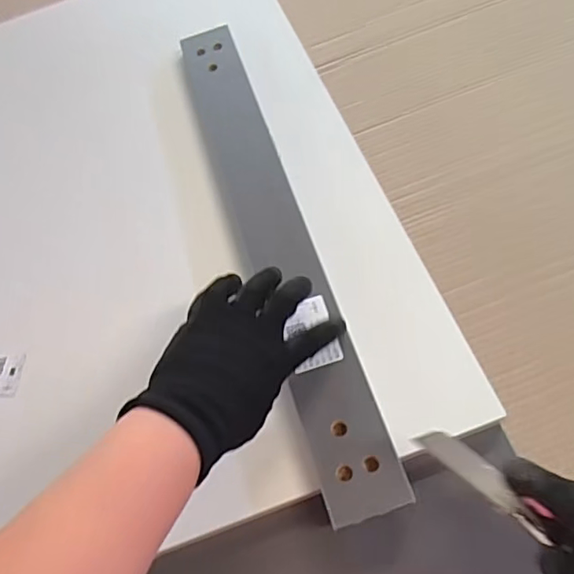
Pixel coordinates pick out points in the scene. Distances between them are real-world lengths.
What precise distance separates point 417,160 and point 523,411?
27.4cm

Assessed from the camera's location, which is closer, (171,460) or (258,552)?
(171,460)

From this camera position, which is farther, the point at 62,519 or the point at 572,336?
the point at 572,336

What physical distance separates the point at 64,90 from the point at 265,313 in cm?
52.6

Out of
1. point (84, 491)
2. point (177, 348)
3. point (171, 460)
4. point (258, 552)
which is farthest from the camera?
point (258, 552)

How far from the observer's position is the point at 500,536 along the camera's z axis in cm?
39.5

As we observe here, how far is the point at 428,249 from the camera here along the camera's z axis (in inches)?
21.68

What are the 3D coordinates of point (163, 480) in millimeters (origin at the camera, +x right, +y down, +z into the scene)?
(-60, 95, 268)

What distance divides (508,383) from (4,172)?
1.990ft

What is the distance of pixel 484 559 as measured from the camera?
39.5cm

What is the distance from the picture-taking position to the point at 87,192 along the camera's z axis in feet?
2.320

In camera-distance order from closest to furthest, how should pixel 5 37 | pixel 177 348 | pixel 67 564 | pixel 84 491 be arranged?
pixel 67 564
pixel 84 491
pixel 177 348
pixel 5 37

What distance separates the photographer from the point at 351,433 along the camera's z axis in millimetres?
409

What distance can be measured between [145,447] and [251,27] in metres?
0.505

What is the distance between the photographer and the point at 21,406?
1.547 feet

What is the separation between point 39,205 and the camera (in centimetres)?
66.2

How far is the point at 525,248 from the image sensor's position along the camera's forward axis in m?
0.519

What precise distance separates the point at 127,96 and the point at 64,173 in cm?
14.7

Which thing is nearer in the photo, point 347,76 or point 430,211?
point 430,211

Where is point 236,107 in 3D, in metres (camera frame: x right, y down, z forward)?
(-0.053, -0.189, 0.574)

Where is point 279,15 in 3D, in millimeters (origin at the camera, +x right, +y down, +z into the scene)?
(-9, -315, 634)

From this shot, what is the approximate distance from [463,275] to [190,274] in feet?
0.864

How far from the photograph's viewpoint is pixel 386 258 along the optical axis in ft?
1.572
